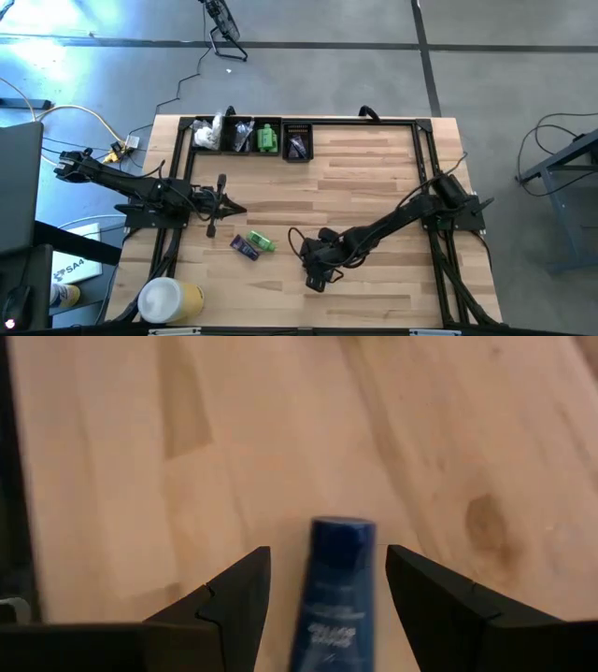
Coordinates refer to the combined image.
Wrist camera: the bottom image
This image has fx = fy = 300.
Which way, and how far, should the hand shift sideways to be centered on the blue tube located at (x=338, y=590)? 0.3 cm right
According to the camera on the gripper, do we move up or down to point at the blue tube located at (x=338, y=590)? down
